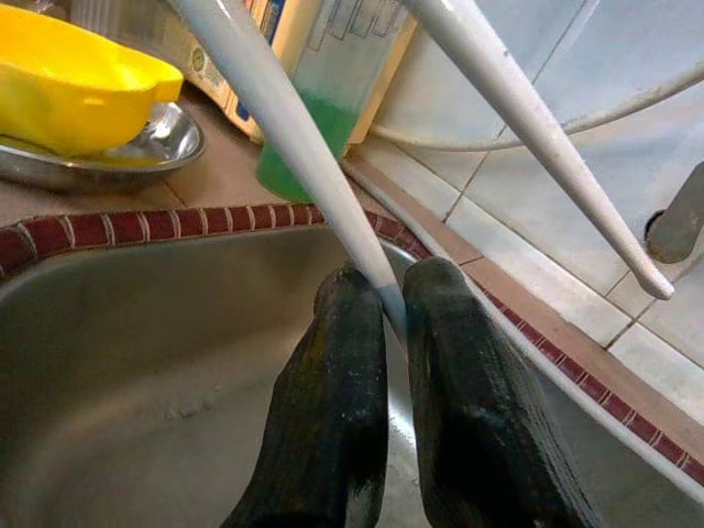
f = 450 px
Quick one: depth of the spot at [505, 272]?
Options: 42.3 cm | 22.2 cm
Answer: 42.3 cm
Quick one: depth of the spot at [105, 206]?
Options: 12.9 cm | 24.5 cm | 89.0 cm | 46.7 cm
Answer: 24.5 cm
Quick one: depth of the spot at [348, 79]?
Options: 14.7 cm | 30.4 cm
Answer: 30.4 cm
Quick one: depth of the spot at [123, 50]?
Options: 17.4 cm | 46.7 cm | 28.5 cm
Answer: 28.5 cm
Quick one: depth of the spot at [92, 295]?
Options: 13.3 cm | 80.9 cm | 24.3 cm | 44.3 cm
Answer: 24.3 cm
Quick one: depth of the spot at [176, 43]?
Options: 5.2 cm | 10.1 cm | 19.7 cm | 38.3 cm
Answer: 38.3 cm
